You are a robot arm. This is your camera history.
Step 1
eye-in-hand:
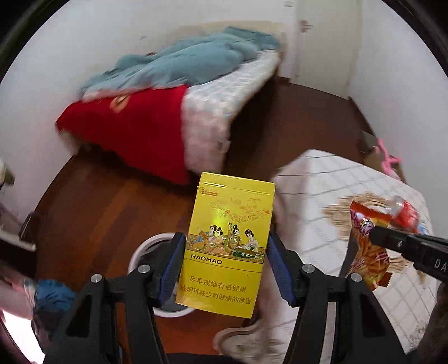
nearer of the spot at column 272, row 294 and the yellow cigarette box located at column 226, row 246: yellow cigarette box located at column 226, row 246
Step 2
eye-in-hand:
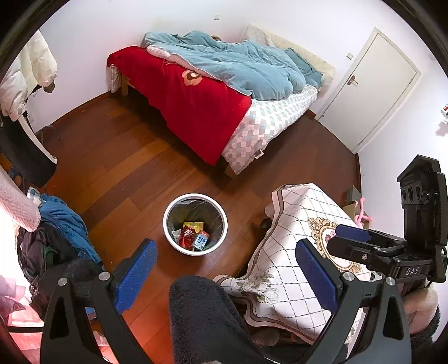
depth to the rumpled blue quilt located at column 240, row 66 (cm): 77.2
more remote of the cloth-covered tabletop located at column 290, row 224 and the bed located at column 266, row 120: bed
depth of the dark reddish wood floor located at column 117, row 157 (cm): 94.6
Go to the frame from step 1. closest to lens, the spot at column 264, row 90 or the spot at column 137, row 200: spot at column 137, row 200
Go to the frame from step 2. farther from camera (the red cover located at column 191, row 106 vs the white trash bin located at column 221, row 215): red cover
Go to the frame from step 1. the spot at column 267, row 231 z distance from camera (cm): 11.8
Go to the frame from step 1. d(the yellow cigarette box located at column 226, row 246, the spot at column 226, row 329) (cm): 37.9
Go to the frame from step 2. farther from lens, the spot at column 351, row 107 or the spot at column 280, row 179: spot at column 351, row 107
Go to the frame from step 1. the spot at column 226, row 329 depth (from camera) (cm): 32.9
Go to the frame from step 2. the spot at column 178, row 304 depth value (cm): 31.2
